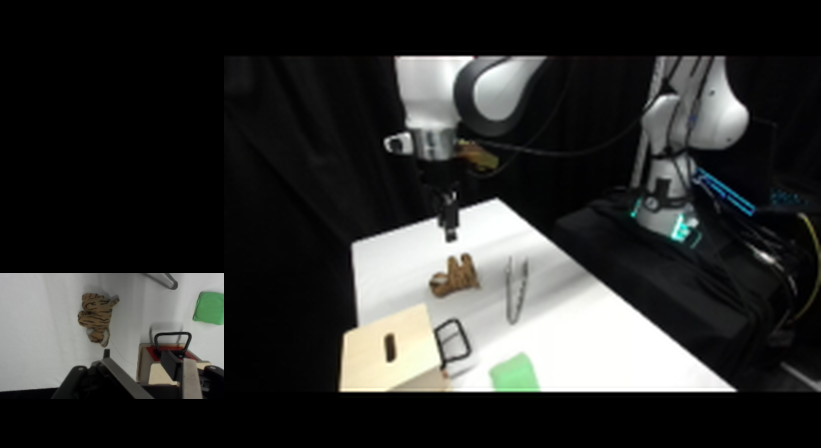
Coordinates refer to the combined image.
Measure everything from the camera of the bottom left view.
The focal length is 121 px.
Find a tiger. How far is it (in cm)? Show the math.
Pixel: (96, 316)
Edge pixels: (78, 313), (109, 321)
Apparent span = sqrt((109 - 78)^2 + (321 - 313)^2) = 32 px
True span ≈ 8.2 cm
Depth = focal length * true span / apparent span = 121 * 8.2 / 32 = 31.0 cm
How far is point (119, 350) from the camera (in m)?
0.390
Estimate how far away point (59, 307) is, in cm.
33.1
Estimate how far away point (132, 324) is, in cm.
35.8
